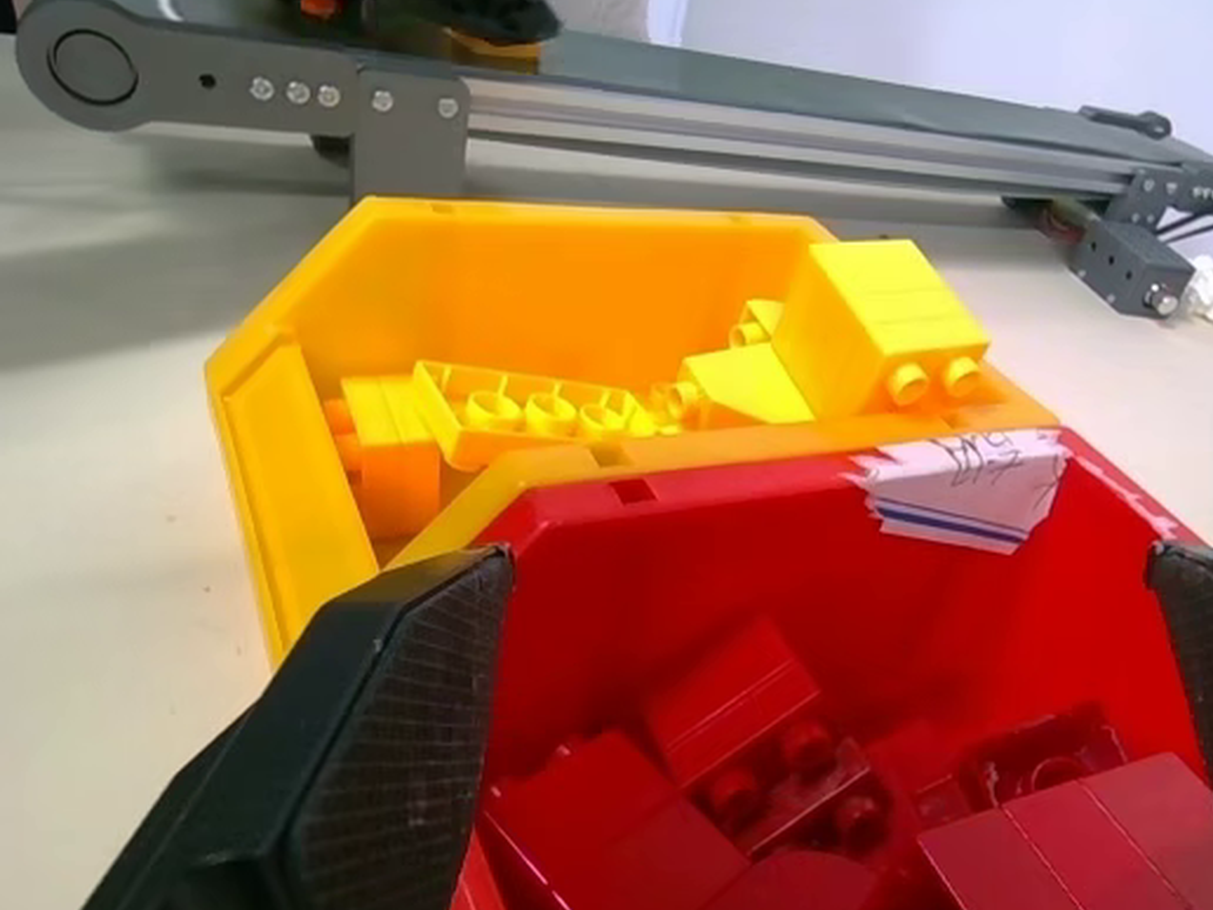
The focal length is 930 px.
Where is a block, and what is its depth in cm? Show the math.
Pixel: (875, 337)
Opposite edges: (773, 335), (970, 317)
Span in the image = sqrt((970 - 773)**2 + (335 - 317)**2) = 198 px
Physical span ~ 4.8 cm
Depth = focal length * physical span / span in the image = 930 * 4.8 / 198 = 22.5 cm
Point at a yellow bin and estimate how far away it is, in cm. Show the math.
Pixel: (457, 356)
Opposite edges: (227, 459), (915, 249)
Span in the image = sqrt((915 - 227)**2 + (459 - 249)**2) = 719 px
Physical span ~ 17.1 cm
Depth = focal length * physical span / span in the image = 930 * 17.1 / 719 = 22.1 cm
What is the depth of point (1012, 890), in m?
0.143
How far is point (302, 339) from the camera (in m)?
0.223
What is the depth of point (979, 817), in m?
0.152
